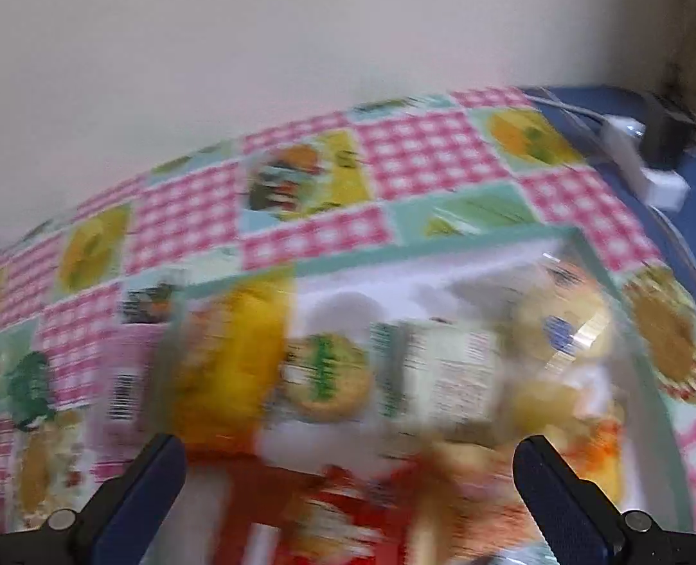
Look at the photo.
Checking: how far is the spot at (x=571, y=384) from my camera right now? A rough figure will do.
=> Looks like 7in.
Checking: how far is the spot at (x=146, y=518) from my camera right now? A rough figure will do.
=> Looks like 3in.
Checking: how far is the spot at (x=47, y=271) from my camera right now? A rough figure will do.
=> Looks like 15in.
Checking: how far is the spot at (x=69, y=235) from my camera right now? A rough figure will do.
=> Looks like 16in.
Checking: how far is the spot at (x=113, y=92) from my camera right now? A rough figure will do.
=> Looks like 14in.
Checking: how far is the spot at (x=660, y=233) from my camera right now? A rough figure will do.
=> Looks like 10in.
